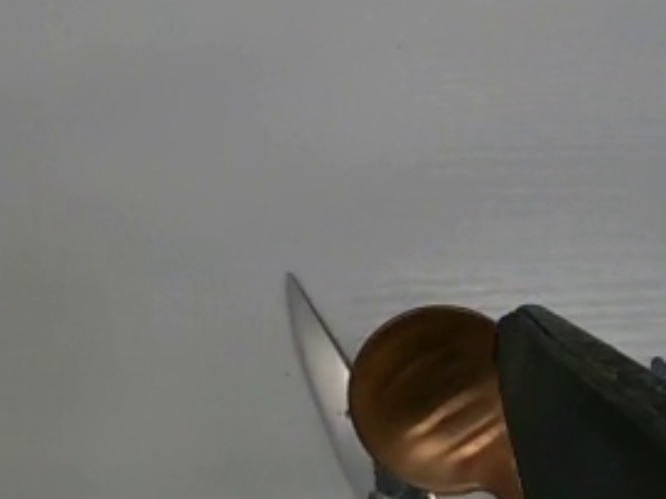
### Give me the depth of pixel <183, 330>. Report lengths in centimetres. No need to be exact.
29 cm

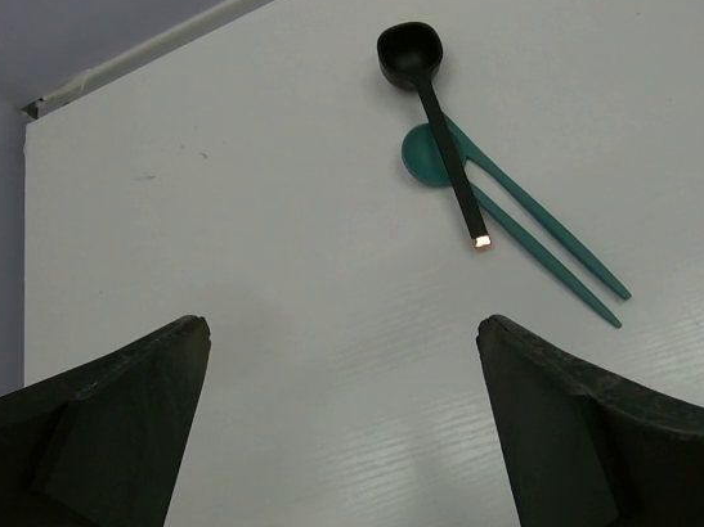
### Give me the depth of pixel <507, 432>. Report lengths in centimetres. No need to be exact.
12 cm

